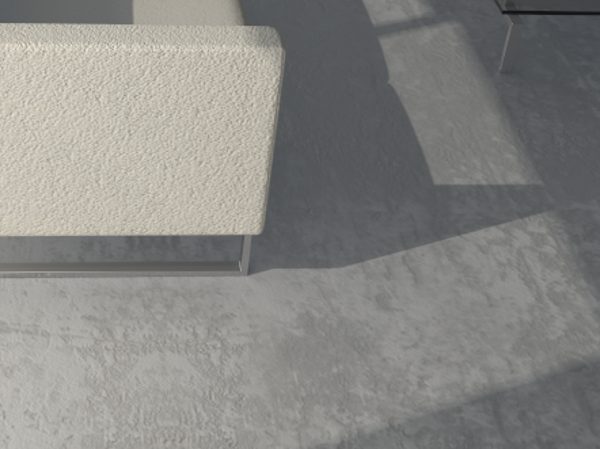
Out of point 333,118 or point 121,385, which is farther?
point 333,118

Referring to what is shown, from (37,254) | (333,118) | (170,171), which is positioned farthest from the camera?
(333,118)

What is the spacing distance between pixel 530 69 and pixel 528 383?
1247 millimetres

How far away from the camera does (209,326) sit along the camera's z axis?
246 centimetres

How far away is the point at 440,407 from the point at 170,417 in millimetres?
525

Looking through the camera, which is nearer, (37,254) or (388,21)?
(37,254)

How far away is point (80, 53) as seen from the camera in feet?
6.99

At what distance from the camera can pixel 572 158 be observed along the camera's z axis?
3.09 meters

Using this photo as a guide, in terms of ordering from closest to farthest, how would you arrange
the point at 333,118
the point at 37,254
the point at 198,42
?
the point at 198,42
the point at 37,254
the point at 333,118

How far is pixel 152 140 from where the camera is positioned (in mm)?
2272

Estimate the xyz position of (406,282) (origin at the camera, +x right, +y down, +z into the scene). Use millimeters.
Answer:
(228, 127, 2637)

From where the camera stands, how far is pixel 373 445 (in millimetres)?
2255

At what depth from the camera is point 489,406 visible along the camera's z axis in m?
2.37

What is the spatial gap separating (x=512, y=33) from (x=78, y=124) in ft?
4.92

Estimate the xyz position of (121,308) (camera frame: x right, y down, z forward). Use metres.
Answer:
(-0.37, 0.17, 2.46)

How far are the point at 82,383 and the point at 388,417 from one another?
1.94 ft

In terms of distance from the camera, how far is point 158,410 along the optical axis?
2256mm

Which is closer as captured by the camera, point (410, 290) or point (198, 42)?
point (198, 42)

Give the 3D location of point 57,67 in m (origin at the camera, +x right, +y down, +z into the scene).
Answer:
(-0.43, -0.28, 2.14)

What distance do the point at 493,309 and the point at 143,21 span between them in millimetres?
982

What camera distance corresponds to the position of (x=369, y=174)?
2.94m

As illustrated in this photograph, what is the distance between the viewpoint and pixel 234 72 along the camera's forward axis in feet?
7.25

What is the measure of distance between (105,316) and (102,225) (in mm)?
195
